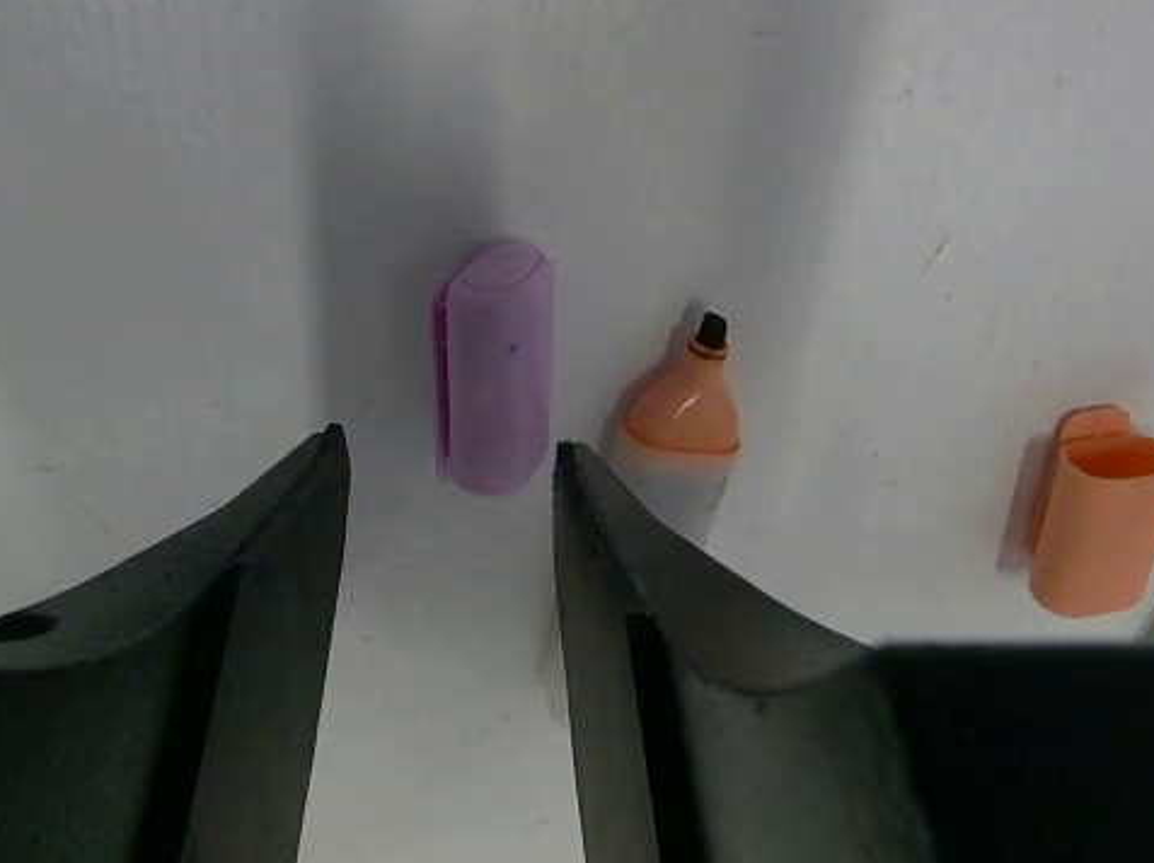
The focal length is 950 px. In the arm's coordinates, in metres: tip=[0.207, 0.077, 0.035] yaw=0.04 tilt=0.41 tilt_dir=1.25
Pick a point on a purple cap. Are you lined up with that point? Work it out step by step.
Purple cap: at (497, 368)
Where the gripper would land: (441, 412)
Error right in the picture ≈ 0.009 m
Error up in the picture ≈ 0.010 m
Picture right, in the arm's axes = (cos(yaw), sin(yaw)) = (cos(0.04), sin(0.04)) = (0.999, 0.040)
Picture up, in the arm's axes = (-sin(yaw), cos(yaw)) = (-0.040, 0.999)
Move = error right × picture right + error up × picture up = 0.009 × (0.999, 0.040) + 0.010 × (-0.040, 0.999) = (0.009, 0.010) m
Goal = tip + move = (0.207, 0.077) + (0.009, 0.010) = (0.216, 0.087) m
Length of the move = √(0.009² + 0.010²) = 0.013 m
Lined up (within 0.02 m)? 0.013 < 0.02, so yes
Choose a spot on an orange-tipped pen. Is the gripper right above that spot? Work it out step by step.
Orange-tipped pen: at (683, 446)
Where the gripper would land: (441, 412)
Error right in the picture ≈ 0.045 m
Error up in the picture ≈ -0.014 m
Picture right, in the arm's axes = (cos(yaw), sin(yaw)) = (cos(0.04), sin(0.04)) = (0.999, 0.040)
Picture up, in the arm's axes = (-sin(yaw), cos(yaw)) = (-0.040, 0.999)
Move = error right × picture right + error up × picture up = 0.045 × (0.999, 0.040) + (-0.014) × (-0.040, 0.999) = (0.046, -0.012) m
Goal = tip + move = (0.207, 0.077) + (0.046, -0.012) = (0.253, 0.065) m
Length of the move = √(0.046² + (-0.012)²) = 0.048 m
Lined up (within 0.02 m)? 0.048 ≥ 0.02, so no
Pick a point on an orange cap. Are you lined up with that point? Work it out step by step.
Orange cap: at (1109, 513)
Where the gripper would land: (441, 412)
Error right in the picture ≈ 0.135 m
Error up in the picture ≈ -0.033 m
Picture right, in the arm's axes = (cos(yaw), sin(yaw)) = (cos(0.04), sin(0.04)) = (0.999, 0.040)
Picture up, in the arm's axes = (-sin(yaw), cos(yaw)) = (-0.040, 0.999)
Move = error right × picture right + error up × picture up = 0.135 × (0.999, 0.040) + (-0.033) × (-0.040, 0.999) = (0.136, -0.028) m
Goal = tip + move = (0.207, 0.077) + (0.136, -0.028) = (0.343, 0.049) m
Length of the move = √(0.136² + (-0.028)²) = 0.139 m
Lined up (within 0.02 m)? 0.139 ≥ 0.02, so no
